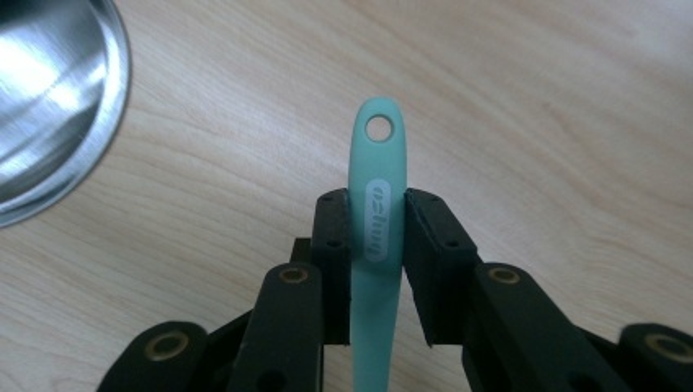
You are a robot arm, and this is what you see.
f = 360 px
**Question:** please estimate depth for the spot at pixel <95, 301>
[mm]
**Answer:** 158 mm

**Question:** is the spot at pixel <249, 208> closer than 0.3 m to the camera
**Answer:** yes

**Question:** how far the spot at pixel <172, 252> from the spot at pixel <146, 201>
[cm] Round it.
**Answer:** 3 cm

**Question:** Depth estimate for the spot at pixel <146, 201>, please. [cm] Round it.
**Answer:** 16 cm

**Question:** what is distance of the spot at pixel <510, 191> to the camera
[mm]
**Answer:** 172 mm

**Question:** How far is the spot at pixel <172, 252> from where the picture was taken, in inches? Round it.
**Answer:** 6 in

